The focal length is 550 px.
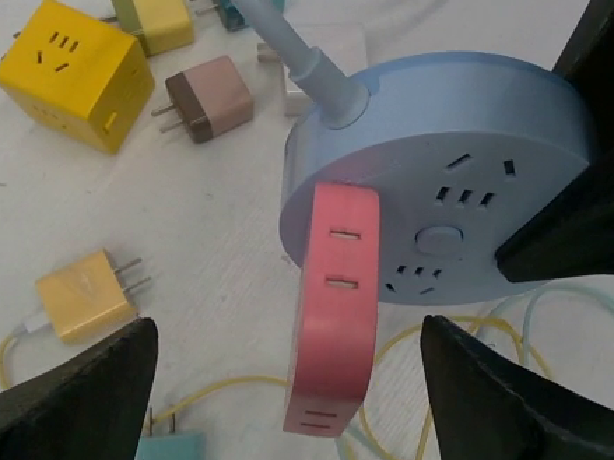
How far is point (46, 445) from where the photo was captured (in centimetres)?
8.7

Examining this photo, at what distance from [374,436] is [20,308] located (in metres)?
0.23

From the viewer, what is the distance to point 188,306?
0.34 m

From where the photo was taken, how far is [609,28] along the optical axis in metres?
0.13

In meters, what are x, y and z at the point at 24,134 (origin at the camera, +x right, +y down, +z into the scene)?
(-0.182, -0.061, 0.355)

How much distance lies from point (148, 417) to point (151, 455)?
0.04m

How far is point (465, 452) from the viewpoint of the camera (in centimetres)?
10.8

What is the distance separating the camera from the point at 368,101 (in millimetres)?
140

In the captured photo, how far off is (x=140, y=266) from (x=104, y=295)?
0.122 ft

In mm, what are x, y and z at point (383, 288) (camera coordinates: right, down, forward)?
(27, 21, 192)

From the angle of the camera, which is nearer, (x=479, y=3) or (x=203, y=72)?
(x=203, y=72)

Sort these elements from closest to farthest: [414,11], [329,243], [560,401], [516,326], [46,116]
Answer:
[560,401] < [329,243] < [46,116] < [516,326] < [414,11]

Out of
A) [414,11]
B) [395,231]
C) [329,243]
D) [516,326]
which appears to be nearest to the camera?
[329,243]

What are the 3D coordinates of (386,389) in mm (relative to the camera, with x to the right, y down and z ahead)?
(49, 98, 334)

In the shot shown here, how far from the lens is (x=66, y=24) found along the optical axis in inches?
12.22

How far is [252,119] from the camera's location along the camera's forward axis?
0.37 m

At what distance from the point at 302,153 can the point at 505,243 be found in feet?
0.22

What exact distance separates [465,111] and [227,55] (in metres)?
0.25

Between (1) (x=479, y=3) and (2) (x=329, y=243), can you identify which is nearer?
(2) (x=329, y=243)

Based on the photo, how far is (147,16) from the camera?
351 millimetres

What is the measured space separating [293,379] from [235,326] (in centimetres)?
22.5

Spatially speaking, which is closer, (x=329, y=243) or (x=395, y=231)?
(x=329, y=243)

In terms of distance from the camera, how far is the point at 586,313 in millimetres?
354
